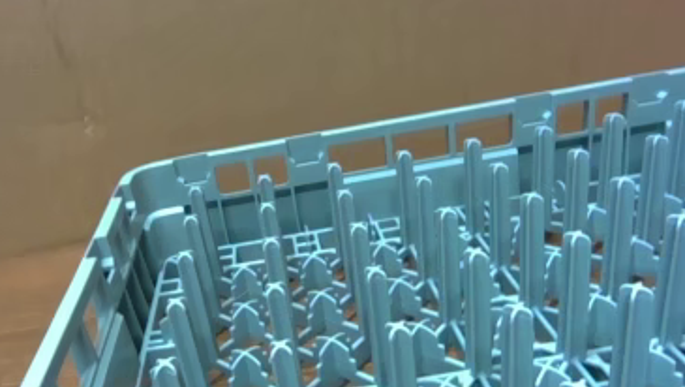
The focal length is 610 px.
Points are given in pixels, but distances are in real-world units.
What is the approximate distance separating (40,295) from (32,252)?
10.7cm

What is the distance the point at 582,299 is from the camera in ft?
1.142

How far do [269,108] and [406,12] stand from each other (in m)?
0.151

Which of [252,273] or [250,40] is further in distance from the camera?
[250,40]

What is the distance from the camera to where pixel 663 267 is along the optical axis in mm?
360

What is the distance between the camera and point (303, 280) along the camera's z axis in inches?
18.18

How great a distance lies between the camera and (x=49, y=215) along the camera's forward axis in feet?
1.955

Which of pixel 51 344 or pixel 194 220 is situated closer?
pixel 51 344

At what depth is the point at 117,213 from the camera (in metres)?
0.413

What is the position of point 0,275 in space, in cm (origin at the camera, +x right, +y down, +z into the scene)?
(-34.1, 8.1, 56.5)

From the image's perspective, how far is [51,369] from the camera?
25.3 centimetres

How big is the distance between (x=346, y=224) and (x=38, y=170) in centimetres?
32.3

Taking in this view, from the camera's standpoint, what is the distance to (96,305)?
1.115 ft

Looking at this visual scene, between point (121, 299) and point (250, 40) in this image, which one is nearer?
point (121, 299)

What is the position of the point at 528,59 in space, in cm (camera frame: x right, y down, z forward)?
(17.0, -12.4, 60.4)

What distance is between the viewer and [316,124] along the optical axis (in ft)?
1.965

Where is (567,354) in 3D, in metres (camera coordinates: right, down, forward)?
(0.124, 0.090, 0.352)

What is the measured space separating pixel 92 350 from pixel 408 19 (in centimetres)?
40.5

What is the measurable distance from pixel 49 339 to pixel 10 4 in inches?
14.79

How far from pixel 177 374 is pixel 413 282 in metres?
0.241

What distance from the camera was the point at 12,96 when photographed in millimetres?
545

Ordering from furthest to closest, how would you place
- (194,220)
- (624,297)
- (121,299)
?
(194,220) → (121,299) → (624,297)

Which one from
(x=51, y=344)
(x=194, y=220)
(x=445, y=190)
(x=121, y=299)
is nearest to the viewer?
(x=51, y=344)
